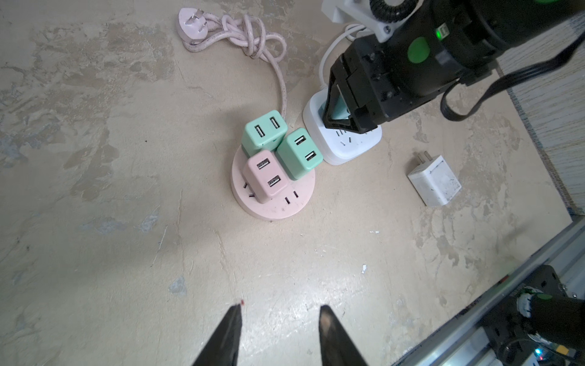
- What's the distance from my viewpoint to pixel 218,250? Report lengths in cm.
- about 23.1 cm
- Please tell me the depth of pixel 133,261 as seen from the camera. Report lengths in cm.
- about 20.8 cm
- Depth reading at pixel 142,29? Report lengths in cm.
- about 26.6 cm
